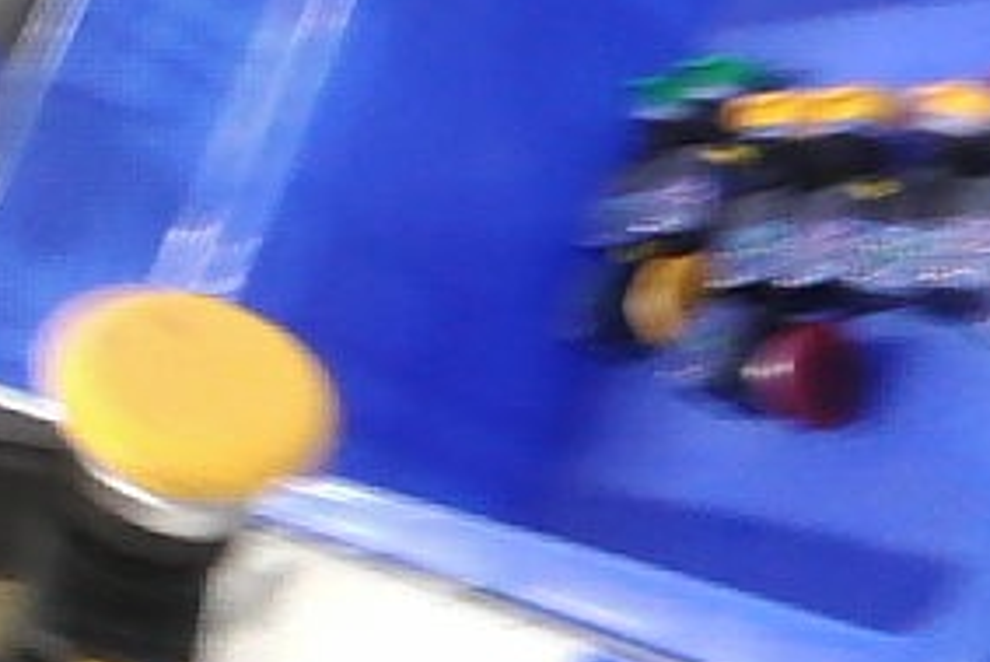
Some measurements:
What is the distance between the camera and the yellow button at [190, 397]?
235 mm.
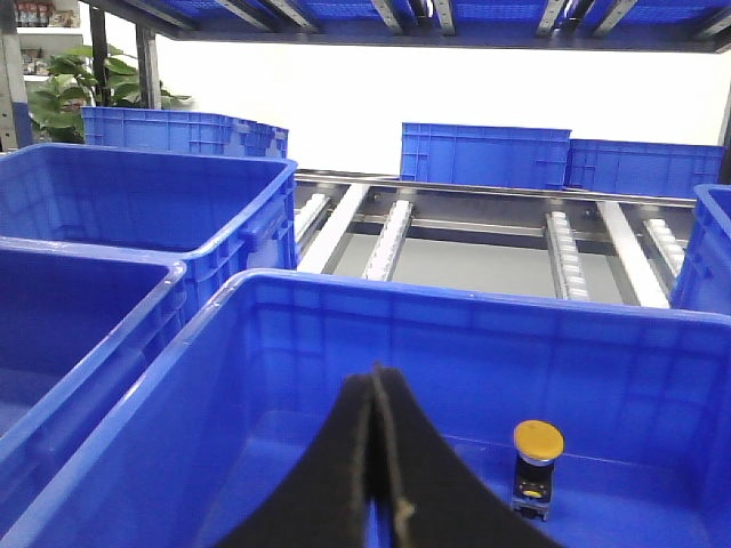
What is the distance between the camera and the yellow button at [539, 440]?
442 mm.
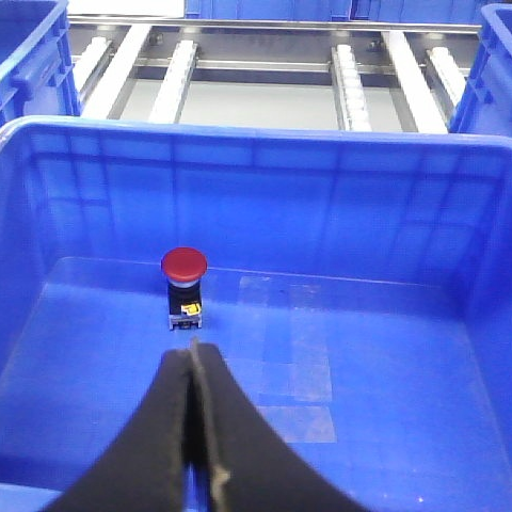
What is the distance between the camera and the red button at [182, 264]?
442 mm.
